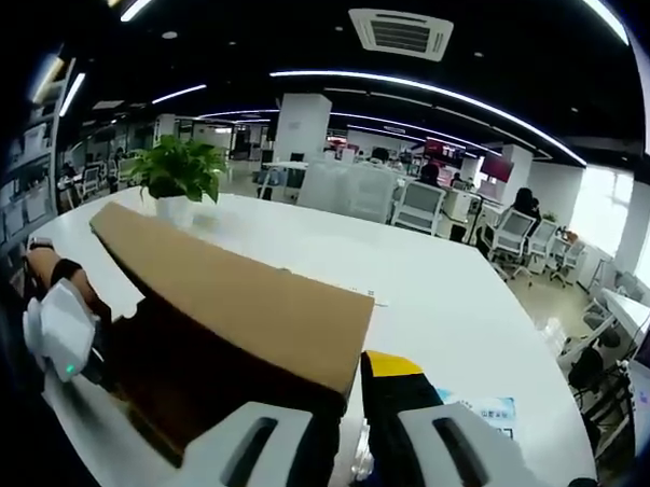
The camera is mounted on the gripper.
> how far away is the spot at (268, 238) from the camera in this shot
27.5 inches.
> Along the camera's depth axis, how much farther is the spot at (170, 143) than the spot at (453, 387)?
10.1 inches.
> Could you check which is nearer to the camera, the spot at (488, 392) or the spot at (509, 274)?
The spot at (488, 392).
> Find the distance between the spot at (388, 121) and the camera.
194.6 inches.
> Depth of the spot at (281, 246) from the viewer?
26.2 inches.
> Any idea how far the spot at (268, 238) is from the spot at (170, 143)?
17.7 inches.
